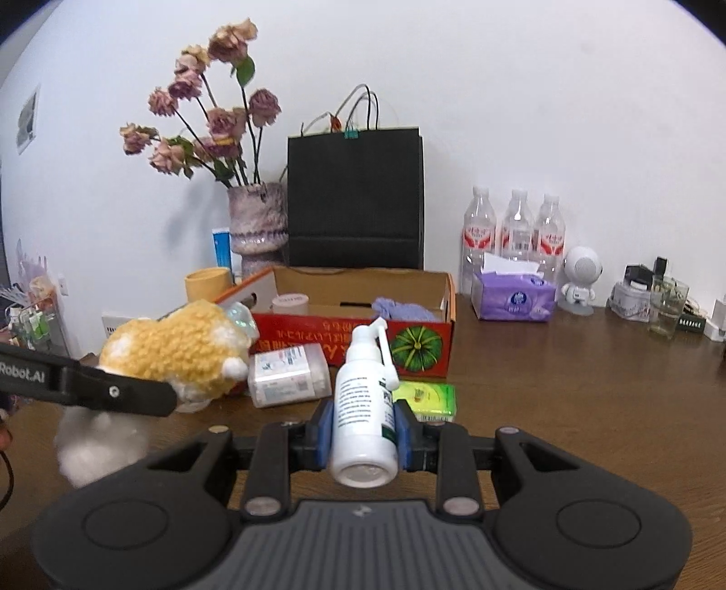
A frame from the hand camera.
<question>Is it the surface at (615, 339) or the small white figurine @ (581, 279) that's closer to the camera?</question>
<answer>The surface at (615, 339) sits closer.</answer>
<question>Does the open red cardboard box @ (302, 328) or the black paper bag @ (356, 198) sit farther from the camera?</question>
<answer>The black paper bag is the farther one.</answer>
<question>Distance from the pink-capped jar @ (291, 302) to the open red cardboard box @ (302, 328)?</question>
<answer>approx 11.1cm</answer>
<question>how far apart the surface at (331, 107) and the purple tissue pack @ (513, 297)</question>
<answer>Around 54.1cm, point to point.</answer>
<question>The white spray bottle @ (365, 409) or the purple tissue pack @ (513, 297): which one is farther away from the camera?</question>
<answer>The more distant is the purple tissue pack.</answer>
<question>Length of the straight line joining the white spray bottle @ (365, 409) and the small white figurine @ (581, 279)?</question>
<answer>Somewhere around 61.6cm.</answer>
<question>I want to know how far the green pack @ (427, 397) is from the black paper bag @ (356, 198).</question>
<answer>Straight line: 39.5cm.</answer>
